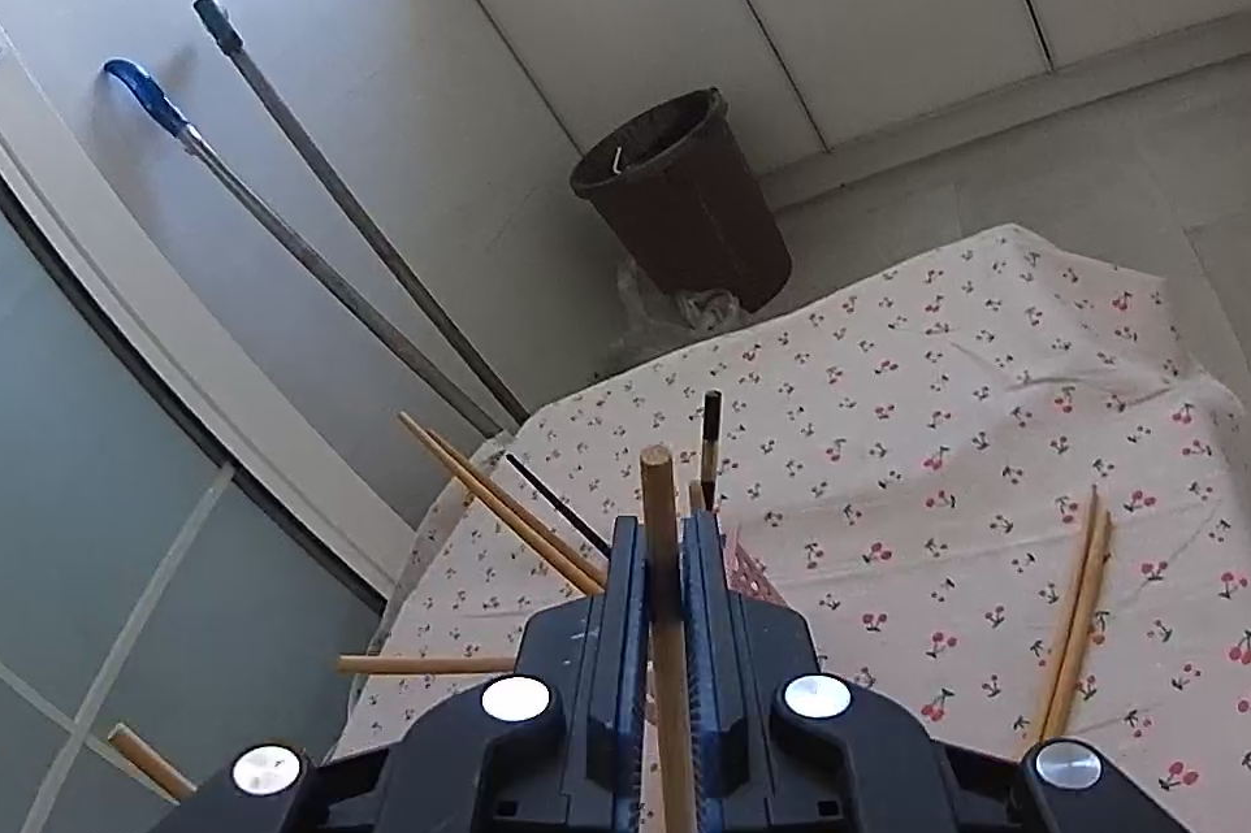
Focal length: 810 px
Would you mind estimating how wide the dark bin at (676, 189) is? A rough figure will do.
The dark bin at (676, 189) has a width of 21 cm.

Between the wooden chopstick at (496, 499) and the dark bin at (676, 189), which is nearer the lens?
Out of the dark bin at (676, 189) and the wooden chopstick at (496, 499), closest to the camera is the wooden chopstick.

